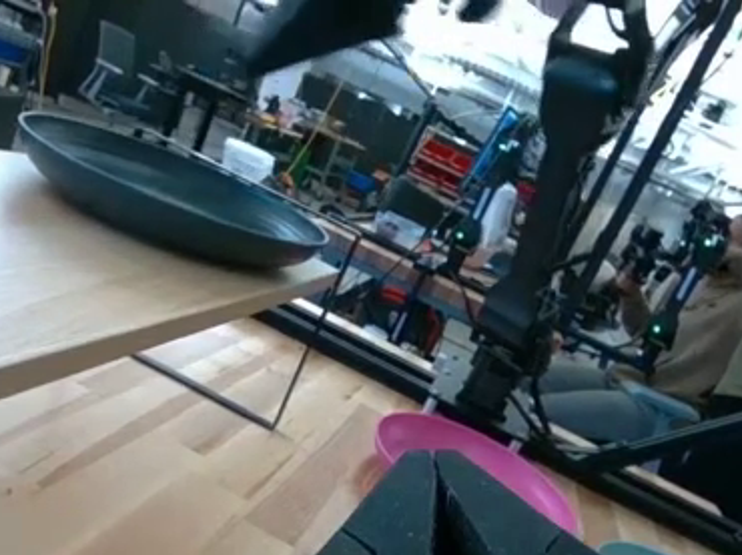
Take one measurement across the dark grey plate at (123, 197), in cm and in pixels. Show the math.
Actual size ≈ 16.8 cm
Edge pixels: (24, 149), (318, 251)
Size in pixels = √((318 - 24)² + (251 - 149)²) = 311 px
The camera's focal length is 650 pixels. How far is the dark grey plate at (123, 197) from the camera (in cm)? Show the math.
Distance from the camera = focal length · actual size / size in pixels = 650 · 16.8 / 311 = 35.1 cm
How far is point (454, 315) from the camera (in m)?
1.798
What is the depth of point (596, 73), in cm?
55.5
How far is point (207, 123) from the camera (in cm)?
532.4
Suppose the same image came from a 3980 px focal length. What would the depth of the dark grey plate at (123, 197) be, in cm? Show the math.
Distance from the camera = focal length · actual size / size in pixels = 3980 · 16.8 / 311 = 215.0 cm
